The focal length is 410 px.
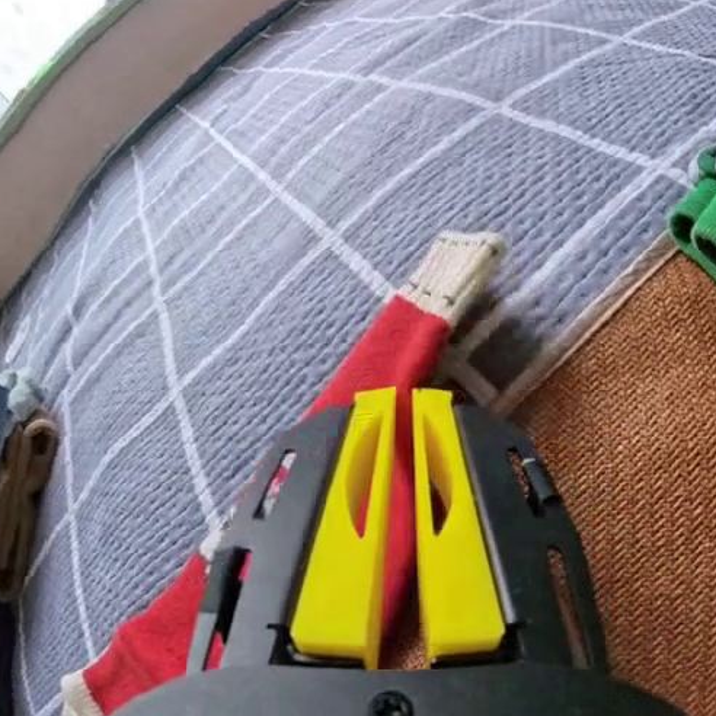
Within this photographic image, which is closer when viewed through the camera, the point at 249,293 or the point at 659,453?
the point at 659,453

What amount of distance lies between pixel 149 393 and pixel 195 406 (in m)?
0.10

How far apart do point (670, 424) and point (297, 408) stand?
24.6cm

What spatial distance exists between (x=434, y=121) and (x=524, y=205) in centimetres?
18.7

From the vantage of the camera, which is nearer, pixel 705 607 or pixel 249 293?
pixel 705 607

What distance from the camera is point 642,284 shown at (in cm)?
20.6

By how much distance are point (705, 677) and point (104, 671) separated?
42.9cm

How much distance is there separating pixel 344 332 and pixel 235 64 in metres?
1.39

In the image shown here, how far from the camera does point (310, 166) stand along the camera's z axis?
486 mm

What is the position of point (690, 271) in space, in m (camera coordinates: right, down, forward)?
(0.196, -0.059, 0.191)

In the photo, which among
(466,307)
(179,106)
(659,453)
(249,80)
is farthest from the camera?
(179,106)

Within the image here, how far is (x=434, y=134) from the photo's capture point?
388mm

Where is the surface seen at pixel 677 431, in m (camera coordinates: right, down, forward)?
(0.159, 0.034, 0.162)

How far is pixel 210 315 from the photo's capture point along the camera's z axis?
1.446ft

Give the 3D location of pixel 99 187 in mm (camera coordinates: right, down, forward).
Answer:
(-940, -622, 1280)

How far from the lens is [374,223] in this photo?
361 mm

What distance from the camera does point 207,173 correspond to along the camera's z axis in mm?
688

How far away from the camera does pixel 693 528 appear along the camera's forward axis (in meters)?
0.14

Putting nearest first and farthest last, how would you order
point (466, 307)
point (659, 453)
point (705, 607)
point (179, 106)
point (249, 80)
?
point (705, 607) → point (659, 453) → point (466, 307) → point (249, 80) → point (179, 106)

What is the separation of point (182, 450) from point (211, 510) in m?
0.08

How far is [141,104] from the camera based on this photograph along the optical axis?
1310mm

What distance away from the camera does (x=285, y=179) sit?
506mm

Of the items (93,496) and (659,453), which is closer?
(659,453)
